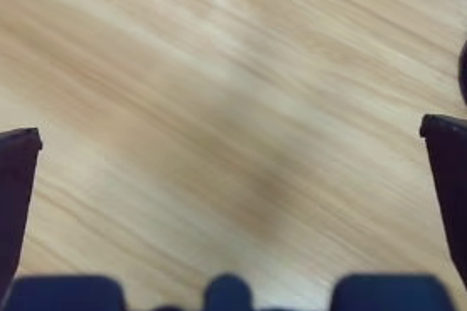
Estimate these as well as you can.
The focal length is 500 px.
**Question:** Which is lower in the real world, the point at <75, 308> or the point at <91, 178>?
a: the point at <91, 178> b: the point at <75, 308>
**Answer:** a: the point at <91, 178>

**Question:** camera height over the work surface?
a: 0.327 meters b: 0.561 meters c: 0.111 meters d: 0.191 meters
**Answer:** a: 0.327 meters

